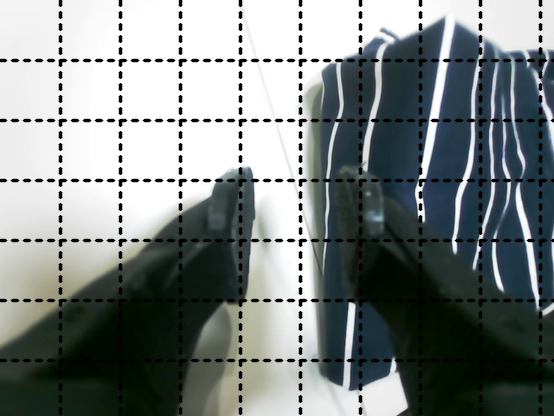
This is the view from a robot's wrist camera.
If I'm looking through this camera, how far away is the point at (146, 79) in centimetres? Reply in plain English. It's 15.7 cm away.
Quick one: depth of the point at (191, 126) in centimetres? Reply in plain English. The camera is 16.1 cm from the point at (191, 126).
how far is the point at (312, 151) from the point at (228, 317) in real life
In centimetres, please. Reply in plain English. 10.2 cm
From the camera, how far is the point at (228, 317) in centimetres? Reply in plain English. About 16.0 cm from the camera.
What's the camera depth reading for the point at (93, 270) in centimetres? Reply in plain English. Estimated at 14.2 cm.
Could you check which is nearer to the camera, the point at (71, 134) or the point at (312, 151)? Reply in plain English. Closer: the point at (71, 134)
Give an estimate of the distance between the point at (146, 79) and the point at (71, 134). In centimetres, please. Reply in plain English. About 4.2 cm.
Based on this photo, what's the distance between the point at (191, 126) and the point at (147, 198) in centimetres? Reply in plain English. About 4.2 cm.
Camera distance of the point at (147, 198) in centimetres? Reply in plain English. Depth: 15.1 cm.
